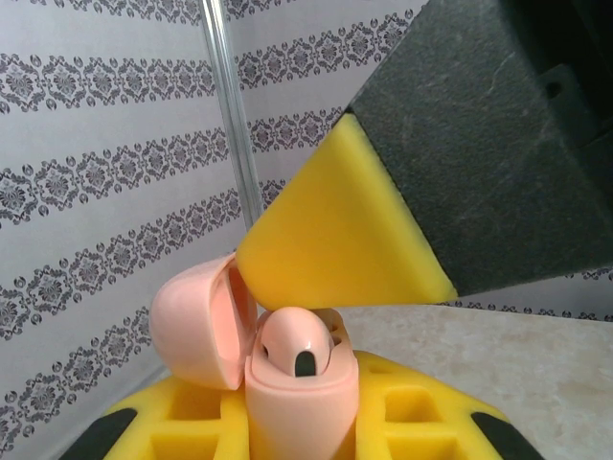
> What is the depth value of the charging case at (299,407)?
roughly 57 mm
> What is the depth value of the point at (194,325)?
roughly 61 mm
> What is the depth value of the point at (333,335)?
roughly 75 mm
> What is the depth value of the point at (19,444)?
roughly 483 mm
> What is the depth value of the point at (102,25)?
roughly 578 mm
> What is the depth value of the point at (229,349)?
roughly 65 mm
